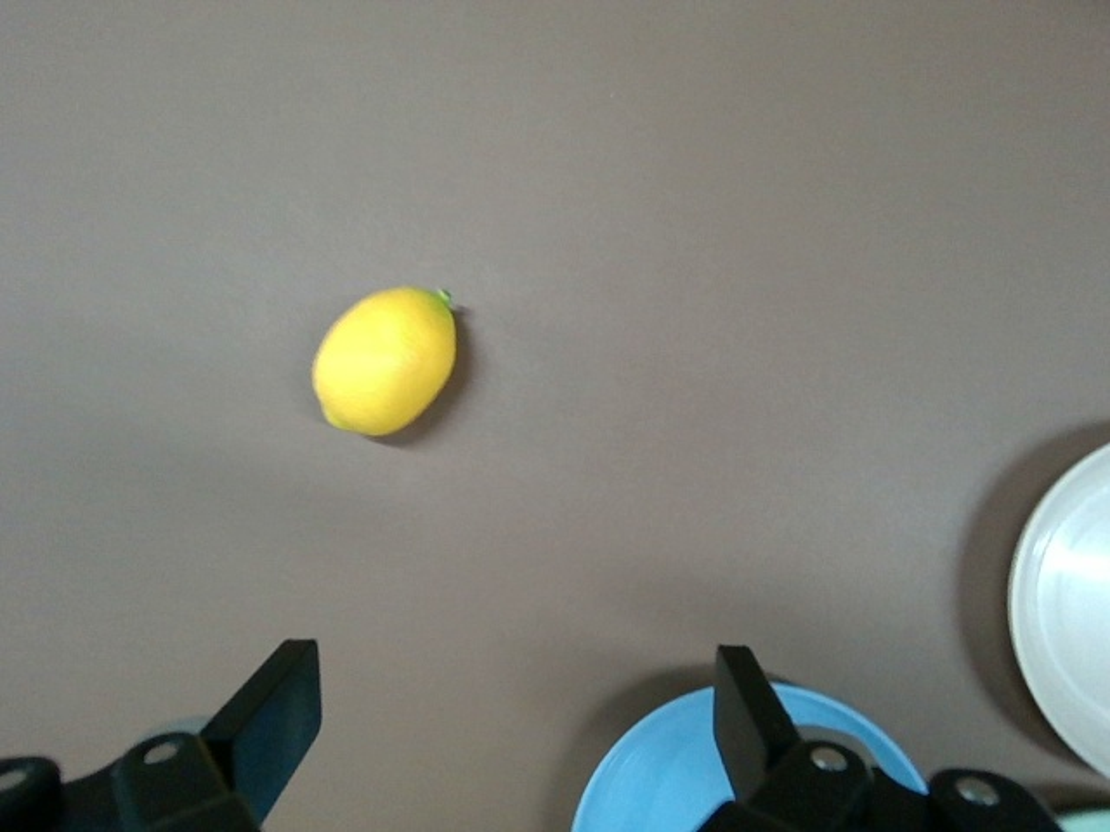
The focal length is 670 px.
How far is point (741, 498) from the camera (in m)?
0.383
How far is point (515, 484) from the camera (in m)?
0.389
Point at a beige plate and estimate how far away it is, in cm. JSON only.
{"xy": [1067, 607], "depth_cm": 36.3}
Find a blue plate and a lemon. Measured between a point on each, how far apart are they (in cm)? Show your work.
Blue plate: pixel (677, 780), depth ≈ 37.0 cm
Lemon: pixel (385, 363), depth ≈ 33.8 cm
Difference across the image ≈ 27.4 cm
Depth difference = 37.0 − 33.8 = 3.2 cm
Total distance = √(difference across the image² + depth difference²) = √(27.4² + 3.2²) = 27.6 cm
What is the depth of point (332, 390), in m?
0.345
